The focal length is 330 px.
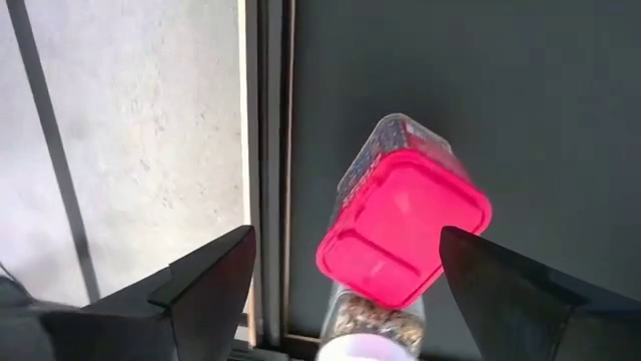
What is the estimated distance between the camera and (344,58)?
18.0 cm

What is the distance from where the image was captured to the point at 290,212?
221mm

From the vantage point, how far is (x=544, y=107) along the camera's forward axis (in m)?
0.173

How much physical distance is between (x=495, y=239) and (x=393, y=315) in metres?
0.106

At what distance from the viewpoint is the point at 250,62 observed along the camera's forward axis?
17.1 cm

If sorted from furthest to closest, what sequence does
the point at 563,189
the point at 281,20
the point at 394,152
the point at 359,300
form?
the point at 563,189, the point at 281,20, the point at 359,300, the point at 394,152

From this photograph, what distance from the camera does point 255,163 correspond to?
19.1cm

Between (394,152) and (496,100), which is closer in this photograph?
(394,152)

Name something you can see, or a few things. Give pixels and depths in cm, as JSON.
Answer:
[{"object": "white-lidded jar", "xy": [373, 326], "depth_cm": 13.4}, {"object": "pink-lidded pack", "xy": [404, 229], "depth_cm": 12.2}]

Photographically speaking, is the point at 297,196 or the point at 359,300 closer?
the point at 359,300

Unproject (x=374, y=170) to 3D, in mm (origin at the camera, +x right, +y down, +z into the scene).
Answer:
(19, -5, 119)

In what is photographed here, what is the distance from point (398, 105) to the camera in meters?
0.185

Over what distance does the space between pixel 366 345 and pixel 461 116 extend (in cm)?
13.0

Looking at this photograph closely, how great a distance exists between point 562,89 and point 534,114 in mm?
17

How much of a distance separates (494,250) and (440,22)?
0.131 m

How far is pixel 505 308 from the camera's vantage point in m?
0.077

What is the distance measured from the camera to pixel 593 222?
0.629ft

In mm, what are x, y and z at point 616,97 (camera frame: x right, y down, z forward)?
(151, -44, 165)
